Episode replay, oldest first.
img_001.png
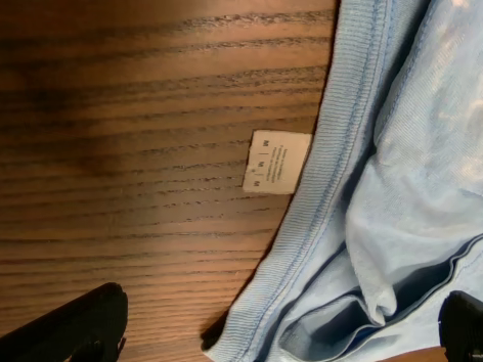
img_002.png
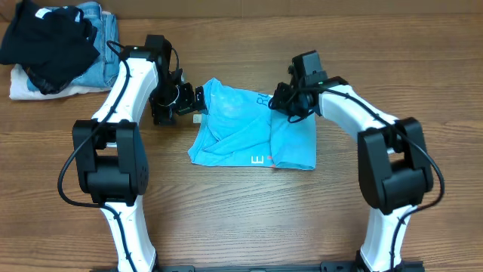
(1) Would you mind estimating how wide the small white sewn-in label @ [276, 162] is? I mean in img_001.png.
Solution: 2cm
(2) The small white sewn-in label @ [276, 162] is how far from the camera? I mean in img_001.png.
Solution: 13cm
